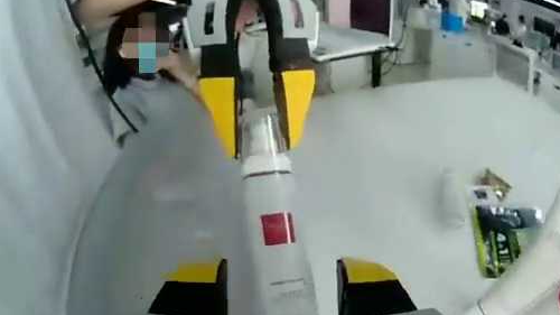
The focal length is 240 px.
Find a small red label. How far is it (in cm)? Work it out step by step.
Pixel: (277, 225)
Edge pixels: (262, 231), (293, 227)
Size in pixels = √((293 - 262)² + (231 - 227)²) = 31 px
Physical size ≈ 1.5 cm
Depth = focal length · physical size / size in pixels = 240 · 1.5 / 31 = 11.6 cm
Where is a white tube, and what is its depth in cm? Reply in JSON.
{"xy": [283, 278], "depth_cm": 9.7}
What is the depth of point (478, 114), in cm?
47.0
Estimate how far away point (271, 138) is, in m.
0.136
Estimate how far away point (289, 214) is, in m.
0.114
